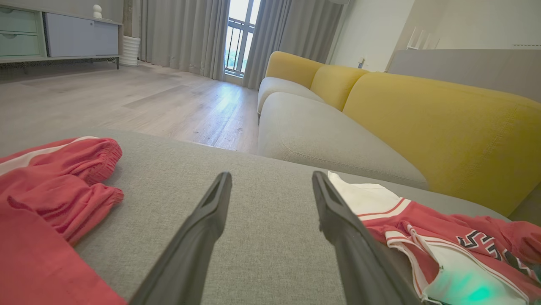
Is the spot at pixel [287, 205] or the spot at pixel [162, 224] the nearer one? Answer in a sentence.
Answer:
Of the spot at pixel [162, 224] and the spot at pixel [287, 205], the one nearer the lens is the spot at pixel [162, 224].
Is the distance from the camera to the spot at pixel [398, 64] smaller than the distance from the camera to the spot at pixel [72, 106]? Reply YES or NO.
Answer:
NO.
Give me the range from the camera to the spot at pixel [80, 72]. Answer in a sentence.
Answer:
The spot at pixel [80, 72] has a depth from the camera of 187 cm.
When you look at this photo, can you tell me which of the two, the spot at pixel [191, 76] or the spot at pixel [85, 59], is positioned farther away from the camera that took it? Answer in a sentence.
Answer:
When the spot at pixel [191, 76] and the spot at pixel [85, 59] are compared by camera distance, the farther is the spot at pixel [191, 76].
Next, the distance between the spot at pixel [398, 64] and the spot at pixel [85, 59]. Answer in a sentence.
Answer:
The actual distance between the spot at pixel [398, 64] and the spot at pixel [85, 59] is close to 317 cm.
